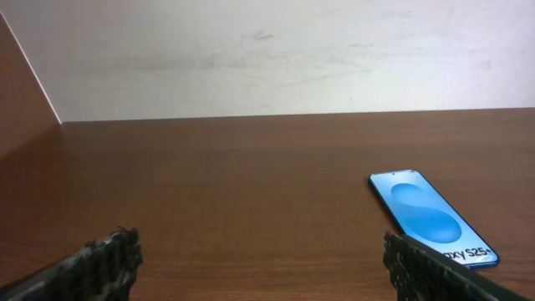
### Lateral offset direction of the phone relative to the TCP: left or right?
right

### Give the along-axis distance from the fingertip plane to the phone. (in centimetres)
17.7

